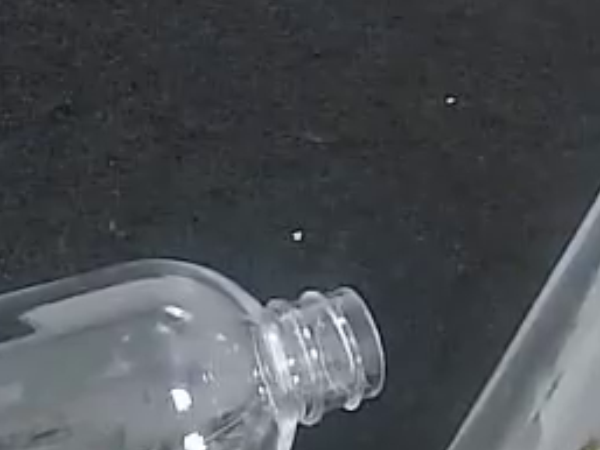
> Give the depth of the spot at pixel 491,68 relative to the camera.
About 23 cm.
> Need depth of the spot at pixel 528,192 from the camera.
About 22 cm.
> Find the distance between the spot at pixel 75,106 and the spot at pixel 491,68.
About 9 cm.
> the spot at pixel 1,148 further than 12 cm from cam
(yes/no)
Yes.
